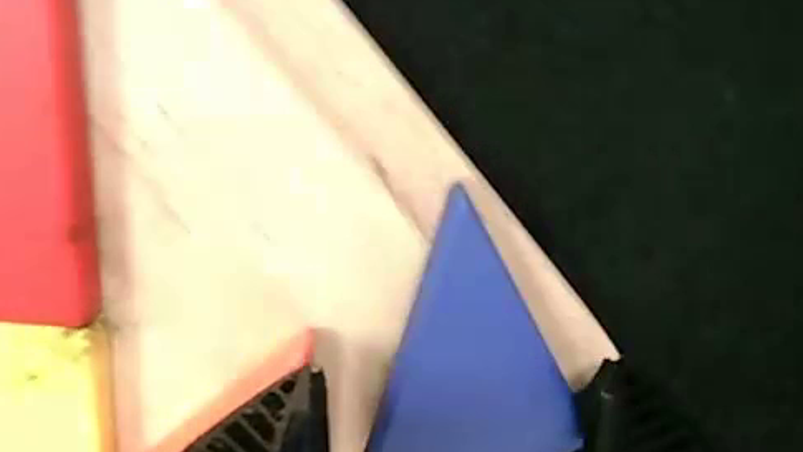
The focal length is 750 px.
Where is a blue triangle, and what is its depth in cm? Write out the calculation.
Location: (474, 414)
Edges: (393, 365), (575, 422)
Apparent size = √((575 - 393)² + (422 - 365)²) = 191 px
Real size ≈ 3.4 cm
Depth = focal length · real size / apparent size = 750 · 3.4 / 191 = 13.4 cm
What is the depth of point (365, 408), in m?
0.14
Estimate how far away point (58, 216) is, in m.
0.12
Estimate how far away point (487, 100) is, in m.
0.12
